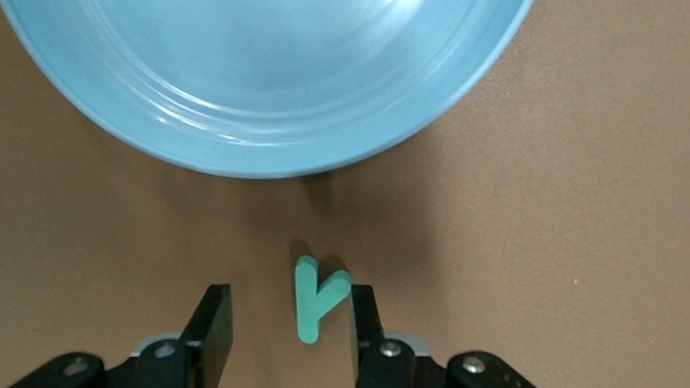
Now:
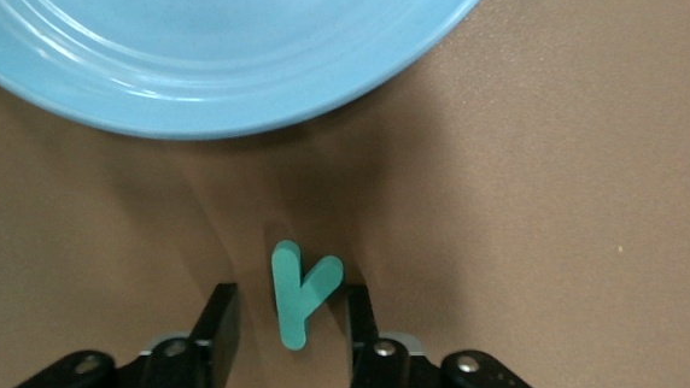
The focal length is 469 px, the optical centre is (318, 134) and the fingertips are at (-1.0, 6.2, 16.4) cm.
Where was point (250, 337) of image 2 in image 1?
[269, 333]
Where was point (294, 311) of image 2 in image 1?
[310, 312]
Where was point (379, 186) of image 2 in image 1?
[385, 219]
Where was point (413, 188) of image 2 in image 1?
[412, 223]
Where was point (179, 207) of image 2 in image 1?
[221, 225]
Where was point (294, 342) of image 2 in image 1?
[309, 337]
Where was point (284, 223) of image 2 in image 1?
[306, 243]
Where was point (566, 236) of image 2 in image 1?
[531, 268]
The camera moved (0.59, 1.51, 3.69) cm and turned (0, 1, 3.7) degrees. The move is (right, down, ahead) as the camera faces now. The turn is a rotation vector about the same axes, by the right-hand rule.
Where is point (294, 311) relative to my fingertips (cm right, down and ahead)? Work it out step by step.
Match in image 1: (310, 312)
Lens distortion: small
With the camera's turn undone = (310, 312) rotated by (0, -1, -3.7) degrees = (313, 312)
Disparity in x = 313 - 294 = 19 px
Pixels from centre = 313 - 318 = -5 px
Depth = (focal length × move right - pixels from centre × move ahead) / disparity = (469 × 0.59 - (-5) × 3.69) / 19 = (276.71 - (-18.45)) / 19 = 295.16 / 19 = 15.5 cm
Right of the camera = (x - centre x) × depth / focal length = (294 - 318) × 15.5 / 469 = -0.8 cm
Down from the camera = (y - centre y) × depth / focal length = (311 - 134) × 15.5 / 469 = 5.8 cm
From the fingertips = (right, down, depth) - fingertips = (-0.8, 5.8, 15.5) - (-1.0, 6.2, 16.4) = (0.2, -0.4, -0.9) cm
If I closed now, would that point be between the fingertips? yes
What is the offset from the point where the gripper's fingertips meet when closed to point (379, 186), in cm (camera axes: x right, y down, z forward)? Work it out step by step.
Match in image 1: (385, 219)
Lens distortion: small
With the camera's turn undone = (385, 219) rotated by (0, -1, -3.7) degrees = (382, 215)
Disparity in y = 215 - 186 = 29 px
Pixels from centre = 215 - 134 = 81 px
Depth = (focal length × move down - pixels from centre × move ahead) / disparity = (469 × 1.51 - 81 × 3.69) / 29 = (708.19 - 298.89) / 29 = 409.3 / 29 = 14.1 cm
Right of the camera = (x - centre x) × depth / focal length = (379 - 318) × 14.1 / 469 = 1.8 cm
Down from the camera = (y - centre y) × depth / focal length = (186 - 134) × 14.1 / 469 = 1.6 cm
From the fingertips = (right, down, depth) - fingertips = (1.8, 1.6, 14.1) - (-1.0, 6.2, 16.4) = (2.8, -4.6, -2.3) cm
If I closed now, would that point be between the fingertips? no
